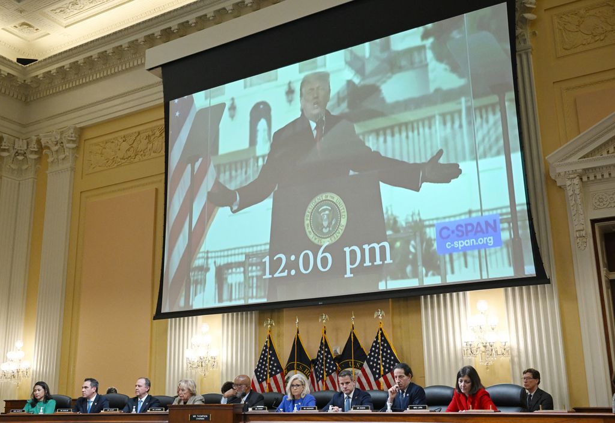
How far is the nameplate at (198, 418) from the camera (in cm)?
567.2
